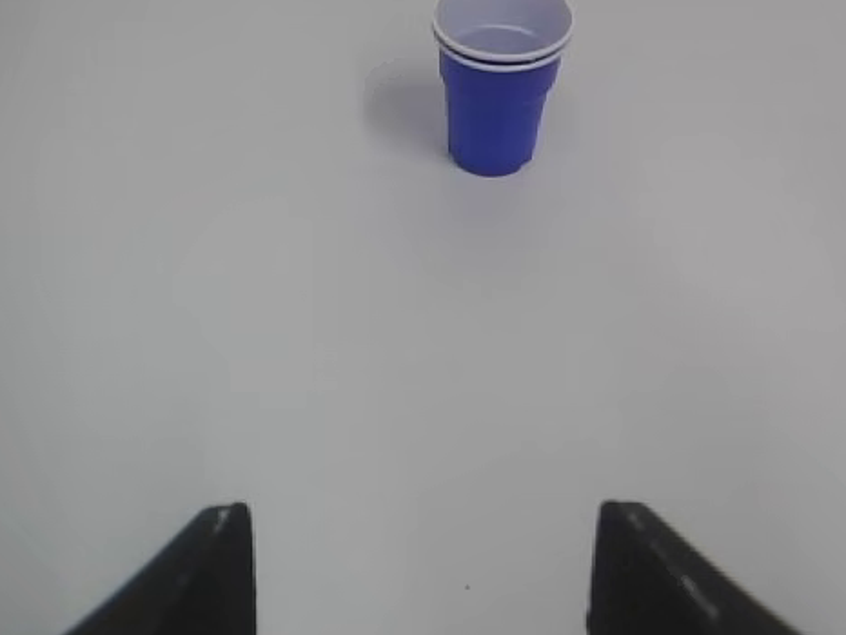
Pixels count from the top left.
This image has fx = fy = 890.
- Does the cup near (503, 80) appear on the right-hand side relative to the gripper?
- yes
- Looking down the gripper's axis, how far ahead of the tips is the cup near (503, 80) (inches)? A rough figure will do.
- 14 inches along the approach axis.
